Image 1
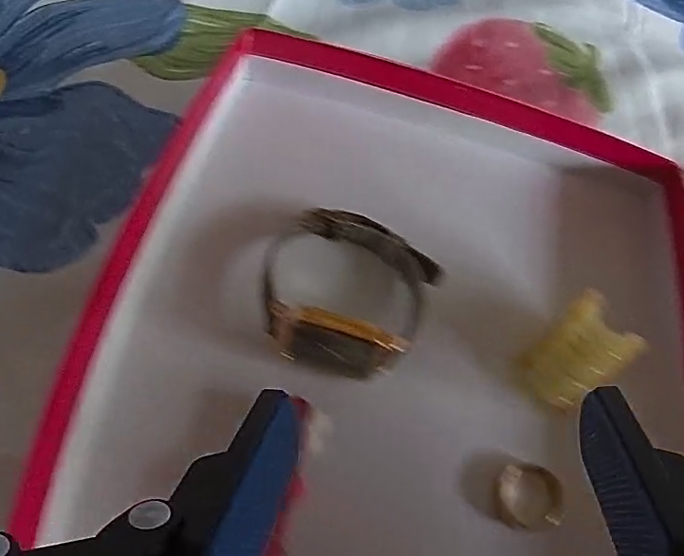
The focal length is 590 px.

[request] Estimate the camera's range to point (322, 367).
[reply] about 19.4 centimetres
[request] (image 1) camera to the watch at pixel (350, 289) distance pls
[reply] about 21.0 centimetres
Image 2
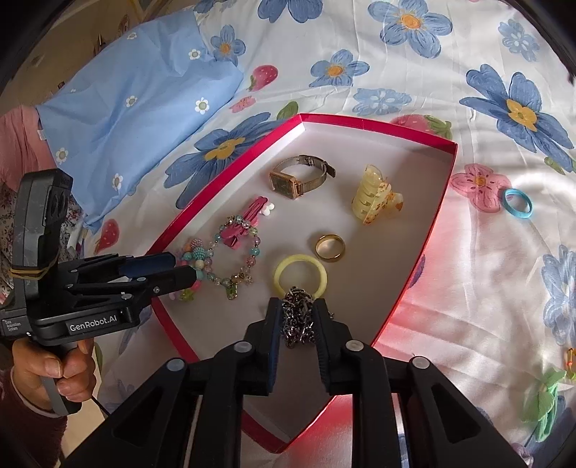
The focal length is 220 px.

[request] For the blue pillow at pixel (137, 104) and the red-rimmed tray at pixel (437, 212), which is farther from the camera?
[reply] the blue pillow
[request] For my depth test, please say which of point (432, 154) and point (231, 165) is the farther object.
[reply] point (231, 165)
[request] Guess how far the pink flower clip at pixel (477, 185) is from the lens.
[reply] about 17.1 centimetres
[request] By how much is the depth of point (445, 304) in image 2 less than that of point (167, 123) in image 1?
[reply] 13.1 centimetres
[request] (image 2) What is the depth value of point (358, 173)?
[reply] about 20.8 centimetres
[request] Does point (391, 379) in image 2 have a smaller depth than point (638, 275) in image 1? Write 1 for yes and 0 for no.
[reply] 1
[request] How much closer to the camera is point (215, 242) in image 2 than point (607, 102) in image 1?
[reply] 10.4 centimetres
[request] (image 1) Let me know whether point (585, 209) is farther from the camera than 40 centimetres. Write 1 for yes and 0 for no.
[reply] 0
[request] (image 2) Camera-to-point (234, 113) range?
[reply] about 49.1 centimetres
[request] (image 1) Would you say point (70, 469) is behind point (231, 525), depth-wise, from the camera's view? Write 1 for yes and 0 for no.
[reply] 1
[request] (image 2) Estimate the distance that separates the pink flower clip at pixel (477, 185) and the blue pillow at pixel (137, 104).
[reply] about 87.4 centimetres
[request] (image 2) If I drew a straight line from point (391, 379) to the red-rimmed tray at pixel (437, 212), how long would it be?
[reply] about 11.4 centimetres
